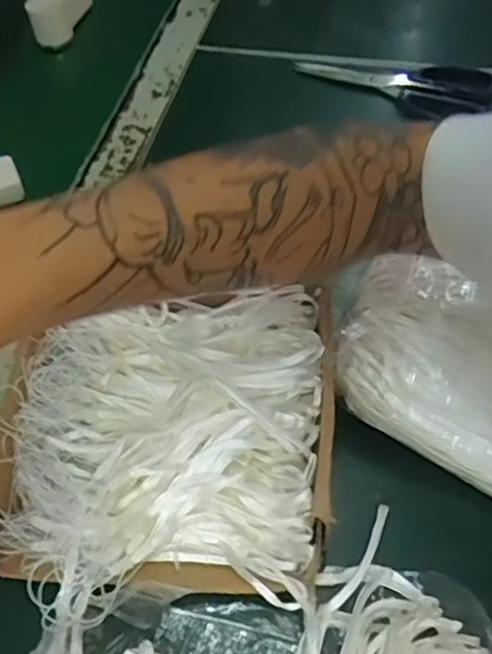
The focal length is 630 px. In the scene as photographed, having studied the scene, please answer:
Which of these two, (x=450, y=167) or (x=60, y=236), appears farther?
(x=450, y=167)

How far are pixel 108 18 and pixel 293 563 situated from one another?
2.066 ft

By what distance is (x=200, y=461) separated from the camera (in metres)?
0.365

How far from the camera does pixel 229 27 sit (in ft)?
2.129

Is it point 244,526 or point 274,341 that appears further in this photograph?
point 274,341

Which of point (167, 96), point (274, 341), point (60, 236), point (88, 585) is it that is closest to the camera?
point (60, 236)

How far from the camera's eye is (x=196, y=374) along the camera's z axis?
0.379 metres

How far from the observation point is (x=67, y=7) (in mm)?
658

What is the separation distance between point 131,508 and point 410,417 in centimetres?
16.6

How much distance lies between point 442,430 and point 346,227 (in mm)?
139

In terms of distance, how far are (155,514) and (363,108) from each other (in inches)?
16.87

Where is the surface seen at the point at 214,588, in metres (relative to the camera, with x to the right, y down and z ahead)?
(-0.017, 0.136, 0.329)

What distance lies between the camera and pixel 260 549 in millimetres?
346

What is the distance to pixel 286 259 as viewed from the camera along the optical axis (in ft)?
0.975

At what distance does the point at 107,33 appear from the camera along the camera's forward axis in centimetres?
70.1

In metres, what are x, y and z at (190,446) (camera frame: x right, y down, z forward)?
(-0.033, 0.070, 0.368)

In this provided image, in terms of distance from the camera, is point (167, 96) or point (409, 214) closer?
point (409, 214)

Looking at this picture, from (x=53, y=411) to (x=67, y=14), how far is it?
1.554 feet

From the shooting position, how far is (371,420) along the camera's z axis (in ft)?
1.250

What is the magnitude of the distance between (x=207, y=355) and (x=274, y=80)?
1.175ft

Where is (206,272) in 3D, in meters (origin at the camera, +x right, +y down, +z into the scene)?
(-0.017, -0.024, 0.277)

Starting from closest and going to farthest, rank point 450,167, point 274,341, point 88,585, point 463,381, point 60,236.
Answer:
point 60,236 → point 450,167 → point 88,585 → point 463,381 → point 274,341

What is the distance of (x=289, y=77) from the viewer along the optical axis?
2.041ft
